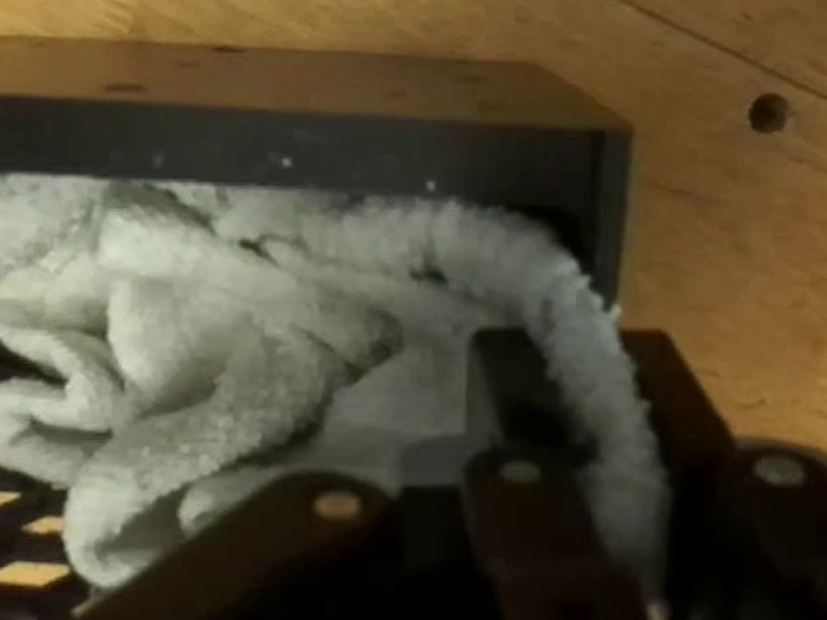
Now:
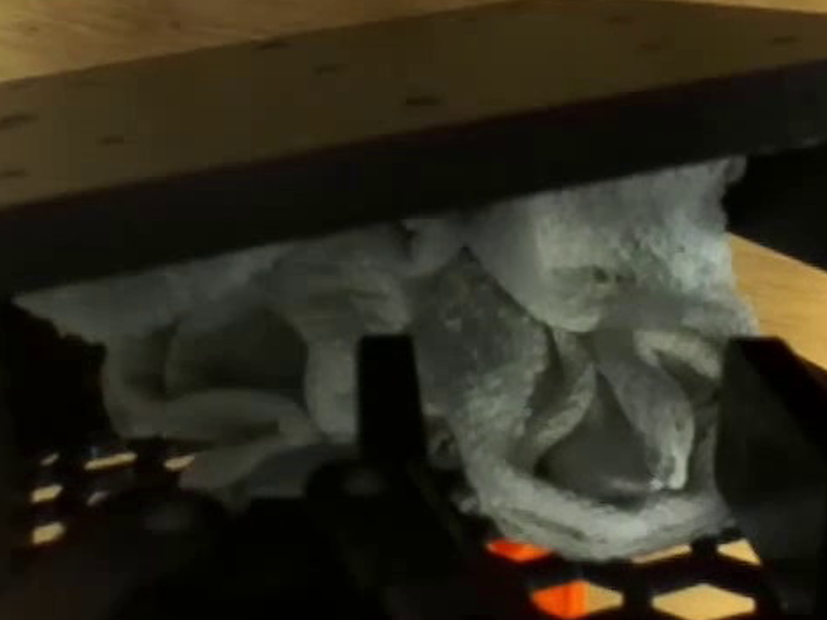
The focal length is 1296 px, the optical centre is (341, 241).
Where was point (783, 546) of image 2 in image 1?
on the gripper
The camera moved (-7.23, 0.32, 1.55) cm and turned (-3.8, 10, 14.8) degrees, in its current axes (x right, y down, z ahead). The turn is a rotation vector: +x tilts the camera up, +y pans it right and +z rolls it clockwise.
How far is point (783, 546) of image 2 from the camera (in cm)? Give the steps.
Match in image 1: it moves with the camera, so can't triangulate
Depth by eye ~ 14.5 cm
